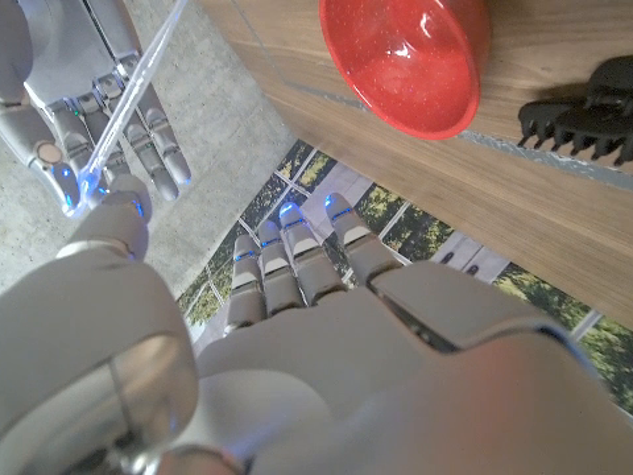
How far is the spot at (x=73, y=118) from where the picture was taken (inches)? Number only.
7.8

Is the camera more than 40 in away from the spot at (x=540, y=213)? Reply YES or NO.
NO

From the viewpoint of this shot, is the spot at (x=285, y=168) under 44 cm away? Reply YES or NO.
NO

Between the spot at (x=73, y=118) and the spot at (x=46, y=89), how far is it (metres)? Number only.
0.021

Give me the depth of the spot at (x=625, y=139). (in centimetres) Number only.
20.4

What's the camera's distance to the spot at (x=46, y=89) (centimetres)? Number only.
18.4

